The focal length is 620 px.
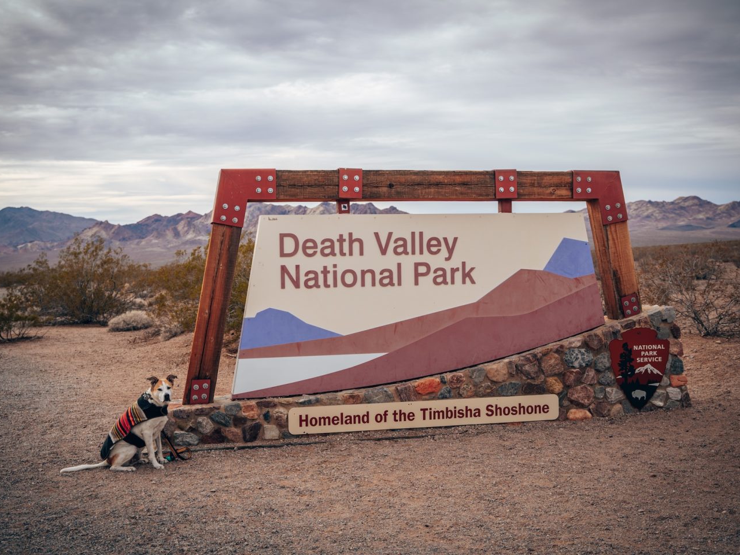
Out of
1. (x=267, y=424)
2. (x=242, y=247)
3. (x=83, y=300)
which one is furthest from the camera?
(x=83, y=300)

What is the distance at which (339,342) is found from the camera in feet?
21.0

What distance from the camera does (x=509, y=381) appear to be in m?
6.69

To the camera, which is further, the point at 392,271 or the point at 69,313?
the point at 69,313

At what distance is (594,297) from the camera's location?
708cm

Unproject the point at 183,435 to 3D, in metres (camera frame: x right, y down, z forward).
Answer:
(-1.84, 1.55, 6.11)

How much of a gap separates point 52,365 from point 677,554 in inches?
423

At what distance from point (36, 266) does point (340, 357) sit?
16054 millimetres

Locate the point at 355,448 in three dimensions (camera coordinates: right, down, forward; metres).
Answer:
(-0.14, 1.68, 6.10)

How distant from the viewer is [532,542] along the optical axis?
420 centimetres

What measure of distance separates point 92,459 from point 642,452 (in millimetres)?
5319

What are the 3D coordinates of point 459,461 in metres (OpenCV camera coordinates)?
(0.82, 1.69, 5.72)

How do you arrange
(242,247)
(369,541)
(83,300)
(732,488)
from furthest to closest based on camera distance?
(83,300)
(242,247)
(732,488)
(369,541)

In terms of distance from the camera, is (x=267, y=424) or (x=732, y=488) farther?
(x=267, y=424)

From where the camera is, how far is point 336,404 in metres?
6.34

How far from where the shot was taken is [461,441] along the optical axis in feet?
20.5

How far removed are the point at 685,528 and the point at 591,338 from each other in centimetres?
274

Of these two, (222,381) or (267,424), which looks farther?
(222,381)

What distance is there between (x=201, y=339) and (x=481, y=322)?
9.63 ft

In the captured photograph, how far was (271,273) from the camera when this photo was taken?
20.8 feet

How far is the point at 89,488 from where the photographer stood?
17.4ft

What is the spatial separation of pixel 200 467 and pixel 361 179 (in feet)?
10.7

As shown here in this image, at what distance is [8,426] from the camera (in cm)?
744
